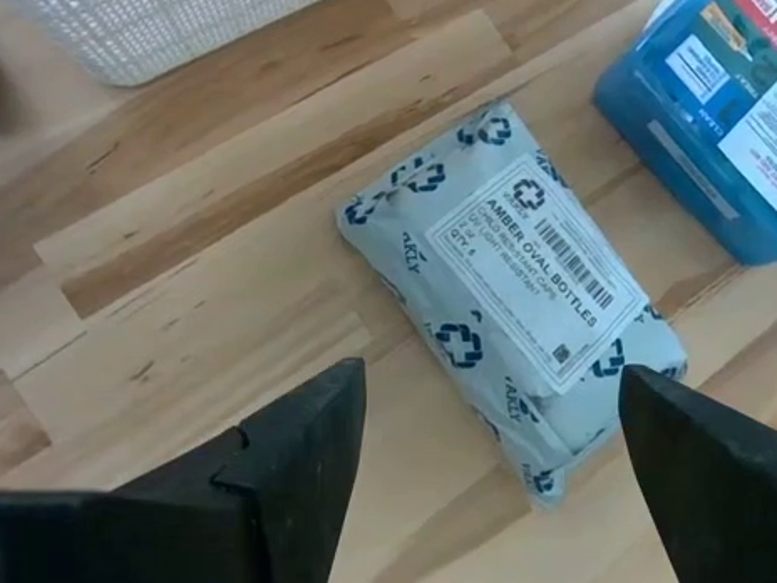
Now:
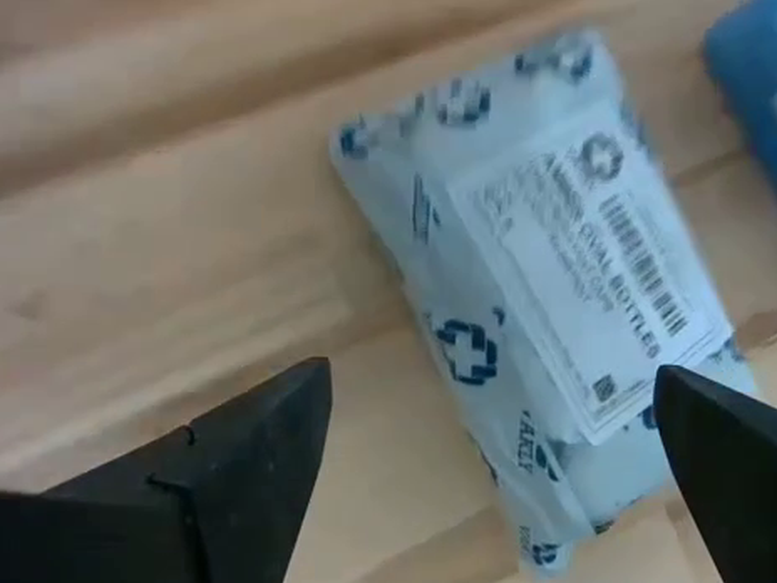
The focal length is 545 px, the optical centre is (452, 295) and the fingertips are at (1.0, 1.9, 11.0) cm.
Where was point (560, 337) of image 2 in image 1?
[522, 323]
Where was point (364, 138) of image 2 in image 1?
[362, 209]
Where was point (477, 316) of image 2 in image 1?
[462, 318]
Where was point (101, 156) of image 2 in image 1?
[174, 259]
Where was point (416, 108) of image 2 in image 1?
[392, 182]
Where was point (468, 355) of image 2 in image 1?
[460, 346]
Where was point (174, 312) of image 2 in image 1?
[244, 358]
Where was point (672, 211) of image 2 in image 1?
[588, 222]
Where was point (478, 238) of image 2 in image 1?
[453, 265]
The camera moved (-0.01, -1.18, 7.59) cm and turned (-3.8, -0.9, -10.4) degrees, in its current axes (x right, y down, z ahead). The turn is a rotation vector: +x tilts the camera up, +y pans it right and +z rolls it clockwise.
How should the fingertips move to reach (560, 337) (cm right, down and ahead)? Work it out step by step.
Match in image 1: (522, 323)
Lens distortion: small
Without the rotation = (522, 323) rotated by (3.8, 0.9, 10.4) degrees = (528, 300)
Parallax in y = 300 - 337 = -37 px
Pixels from centre = 300 - 295 = 5 px
Depth = (focal length × move down - pixels from centre × move ahead) / parallax = (545 × (-1.18) - 5 × 7.59) / (-37) = (-643.1 - 37.95) / (-37) = -681.05 / (-37) = 18.4 cm
Right of the camera = (x - centre x) × depth / focal length = (560 - 452) × 18.4 / 545 = 3.6 cm
Down from the camera = (y - centre y) × depth / focal length = (337 - 295) × 18.4 / 545 = 1.4 cm
Offset = (right, down, depth) - fingertips = (3.6, 1.4, 18.4) - (1.0, 1.9, 11.0) = (2.6, -0.5, 7.4) cm
Between the fingers? no
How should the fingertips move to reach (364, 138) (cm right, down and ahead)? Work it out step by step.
Match in image 1: (362, 209)
Lens distortion: small
Without the rotation = (362, 209) rotated by (3.8, 0.9, 10.4) degrees = (390, 158)
Parallax in x = 390 - 364 = 26 px
Pixels from centre = 390 - 452 = -62 px
Depth = (focal length × move right - pixels from centre × move ahead) / parallax = (545 × (-0.01) - (-62) × 7.59) / 26 = (-5.45 - (-470.58)) / 26 = 465.13 / 26 = 17.9 cm
Right of the camera = (x - centre x) × depth / focal length = (364 - 452) × 17.9 / 545 = -2.9 cm
Down from the camera = (y - centre y) × depth / focal length = (138 - 295) × 17.9 / 545 = -5.2 cm
Offset = (right, down, depth) - fingertips = (-2.9, -5.2, 17.9) - (1.0, 1.9, 11.0) = (-3.9, -7.1, 6.9) cm
Between the fingers? no
